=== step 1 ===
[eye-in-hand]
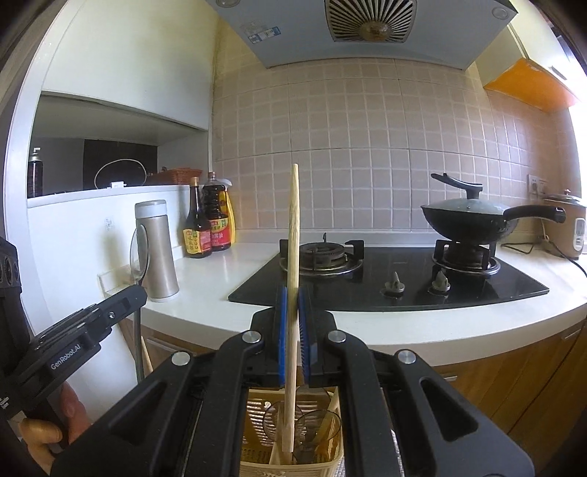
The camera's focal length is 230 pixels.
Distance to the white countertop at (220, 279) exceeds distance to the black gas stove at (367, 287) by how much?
Close to 84 mm.
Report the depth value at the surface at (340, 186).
It's about 813 mm away.
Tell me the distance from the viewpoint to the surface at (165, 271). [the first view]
Its depth is about 397 mm.
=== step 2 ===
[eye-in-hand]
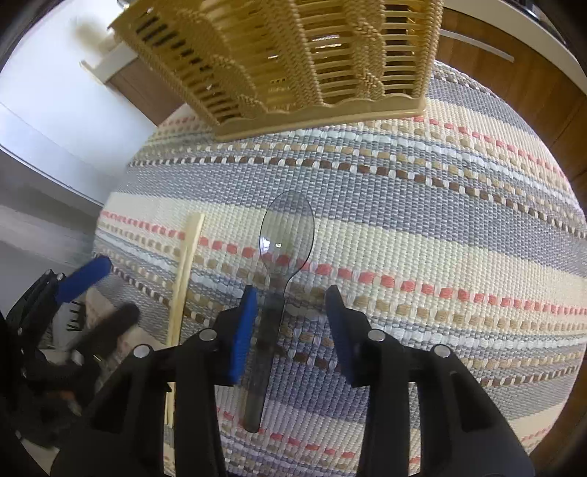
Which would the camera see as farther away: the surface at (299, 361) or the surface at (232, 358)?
Farther: the surface at (299, 361)
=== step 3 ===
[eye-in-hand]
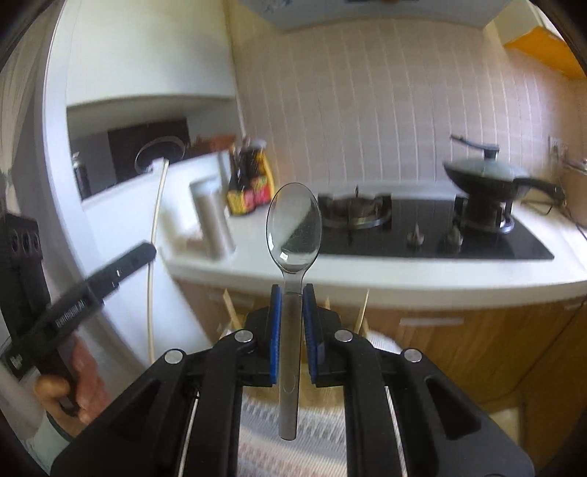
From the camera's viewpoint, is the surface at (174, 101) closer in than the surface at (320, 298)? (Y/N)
N
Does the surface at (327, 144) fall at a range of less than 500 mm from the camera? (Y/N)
N
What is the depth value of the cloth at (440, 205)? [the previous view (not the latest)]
Its depth is about 122 mm.
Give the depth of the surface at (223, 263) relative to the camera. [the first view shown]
About 652 mm.
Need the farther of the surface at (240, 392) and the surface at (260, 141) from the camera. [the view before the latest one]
The surface at (260, 141) lies farther out.
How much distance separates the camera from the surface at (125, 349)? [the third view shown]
I'd say 470 mm.
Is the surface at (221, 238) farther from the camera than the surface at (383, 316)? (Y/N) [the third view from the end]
Y
